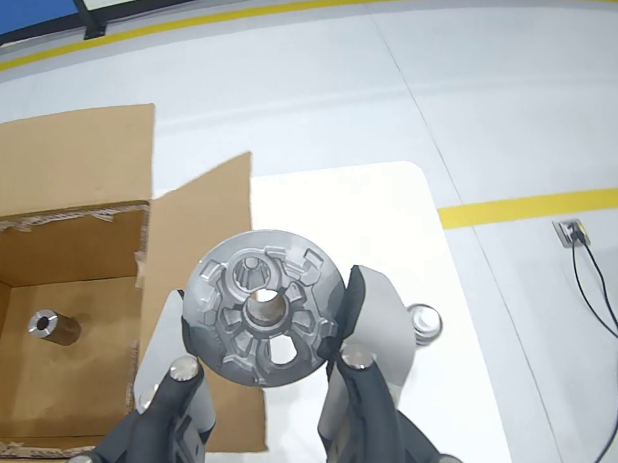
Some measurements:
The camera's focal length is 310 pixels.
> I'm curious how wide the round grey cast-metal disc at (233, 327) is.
~0.054 meters.
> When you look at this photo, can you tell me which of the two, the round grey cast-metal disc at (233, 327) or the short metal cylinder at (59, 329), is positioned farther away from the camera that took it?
The short metal cylinder.
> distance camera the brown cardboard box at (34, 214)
~0.315 meters.
